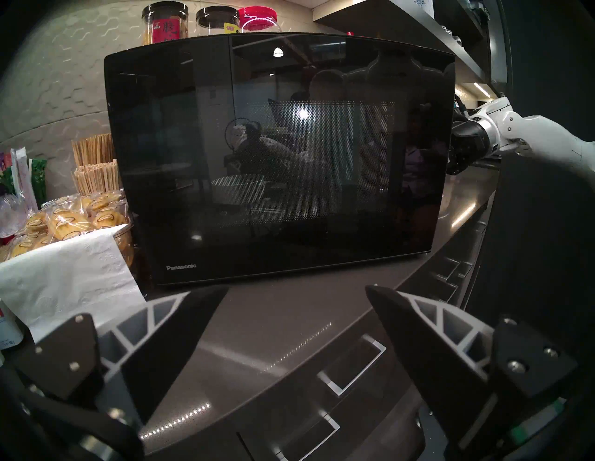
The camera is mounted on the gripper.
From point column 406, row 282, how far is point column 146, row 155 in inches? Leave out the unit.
15.0
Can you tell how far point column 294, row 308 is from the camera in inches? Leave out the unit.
10.9
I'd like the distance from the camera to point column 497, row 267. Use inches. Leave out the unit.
29.4
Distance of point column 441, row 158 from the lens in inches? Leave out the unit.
11.8
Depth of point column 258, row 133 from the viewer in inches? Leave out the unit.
10.1
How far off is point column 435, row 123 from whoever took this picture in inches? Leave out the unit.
11.0
